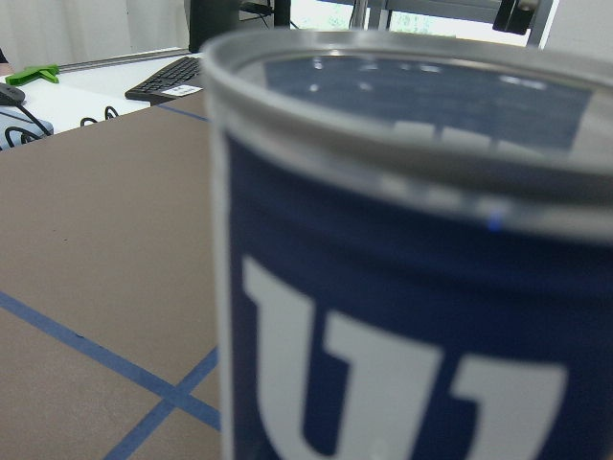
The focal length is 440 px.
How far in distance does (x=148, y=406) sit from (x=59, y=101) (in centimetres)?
96.8

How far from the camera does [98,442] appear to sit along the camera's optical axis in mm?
231

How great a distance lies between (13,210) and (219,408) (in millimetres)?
297

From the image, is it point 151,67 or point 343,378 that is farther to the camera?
point 151,67

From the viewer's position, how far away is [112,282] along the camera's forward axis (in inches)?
13.34

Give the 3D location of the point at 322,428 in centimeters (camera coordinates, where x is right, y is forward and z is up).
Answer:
(0.6, 16.5, -7.3)

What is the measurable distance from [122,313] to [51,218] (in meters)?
0.157

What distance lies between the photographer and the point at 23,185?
452mm

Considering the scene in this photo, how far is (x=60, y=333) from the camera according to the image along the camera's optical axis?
0.291 meters

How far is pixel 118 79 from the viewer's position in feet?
3.925

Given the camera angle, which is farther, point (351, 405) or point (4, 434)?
point (4, 434)

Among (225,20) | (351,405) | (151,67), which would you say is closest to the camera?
(351,405)

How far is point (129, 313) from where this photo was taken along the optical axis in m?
0.312

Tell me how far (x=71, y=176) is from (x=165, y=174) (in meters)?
0.097

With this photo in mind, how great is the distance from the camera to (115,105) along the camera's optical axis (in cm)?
100.8

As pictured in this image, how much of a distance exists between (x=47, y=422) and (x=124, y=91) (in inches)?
40.38

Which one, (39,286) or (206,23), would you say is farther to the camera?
(206,23)

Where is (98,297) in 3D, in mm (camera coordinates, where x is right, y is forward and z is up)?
(-152, 323, -48)

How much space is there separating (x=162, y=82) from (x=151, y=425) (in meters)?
1.063

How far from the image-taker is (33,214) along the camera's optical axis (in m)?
0.409

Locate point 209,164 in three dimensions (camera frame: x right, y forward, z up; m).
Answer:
(-0.117, 0.534, 0.081)

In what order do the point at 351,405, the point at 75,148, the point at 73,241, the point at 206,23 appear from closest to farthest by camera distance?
the point at 351,405, the point at 73,241, the point at 75,148, the point at 206,23

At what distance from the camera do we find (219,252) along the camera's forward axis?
36.2 centimetres
